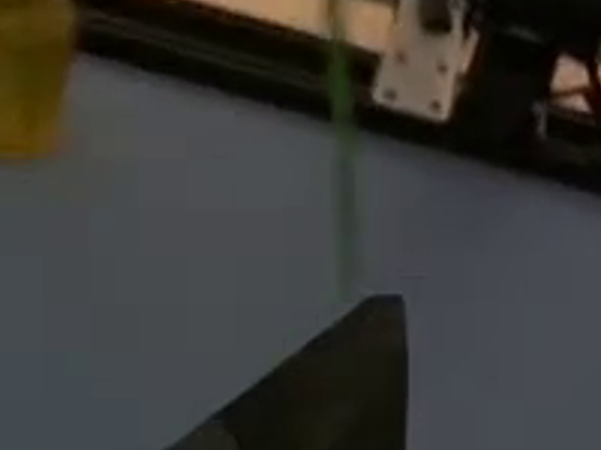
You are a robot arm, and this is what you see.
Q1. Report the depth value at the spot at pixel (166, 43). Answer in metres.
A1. Looks like 0.647 metres.

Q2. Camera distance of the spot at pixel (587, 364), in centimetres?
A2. Approximately 49.5 centimetres.

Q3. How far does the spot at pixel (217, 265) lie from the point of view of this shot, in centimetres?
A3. Its depth is about 51.0 centimetres.

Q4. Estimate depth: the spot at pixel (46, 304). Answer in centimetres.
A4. About 47.3 centimetres from the camera.

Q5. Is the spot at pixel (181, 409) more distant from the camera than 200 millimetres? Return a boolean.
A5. True

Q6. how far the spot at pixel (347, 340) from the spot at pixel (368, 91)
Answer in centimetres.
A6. My estimate is 55.9 centimetres.

